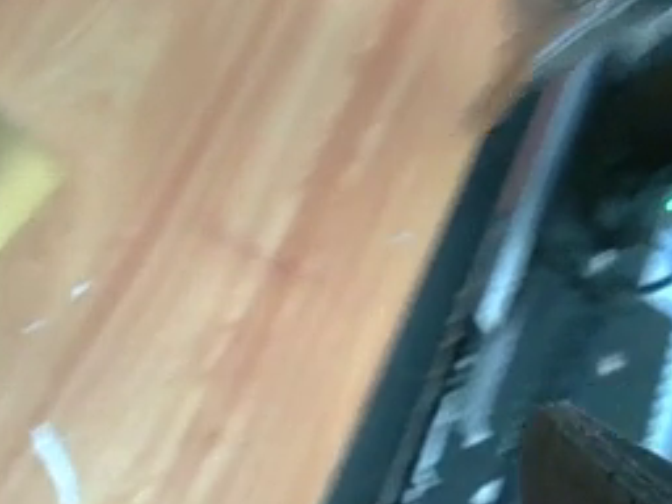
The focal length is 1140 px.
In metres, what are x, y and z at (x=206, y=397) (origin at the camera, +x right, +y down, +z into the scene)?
(-0.056, 0.061, 0.470)

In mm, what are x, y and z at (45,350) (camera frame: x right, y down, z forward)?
(-115, 39, 436)

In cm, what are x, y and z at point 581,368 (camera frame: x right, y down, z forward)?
(12.1, 5.9, 58.8)

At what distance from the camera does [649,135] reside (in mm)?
605

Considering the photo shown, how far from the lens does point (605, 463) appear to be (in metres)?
0.123

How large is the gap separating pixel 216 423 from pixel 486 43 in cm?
26.6

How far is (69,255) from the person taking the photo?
0.452 metres

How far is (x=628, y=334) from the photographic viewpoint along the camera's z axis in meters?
0.612

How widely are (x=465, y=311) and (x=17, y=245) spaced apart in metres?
0.228

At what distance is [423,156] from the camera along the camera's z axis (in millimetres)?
571

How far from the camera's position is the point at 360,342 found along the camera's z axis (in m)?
0.521

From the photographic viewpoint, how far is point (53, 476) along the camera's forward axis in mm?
425

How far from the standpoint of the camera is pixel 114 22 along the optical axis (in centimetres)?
49.2

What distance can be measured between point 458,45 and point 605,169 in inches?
4.04

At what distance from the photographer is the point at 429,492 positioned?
52.1 centimetres
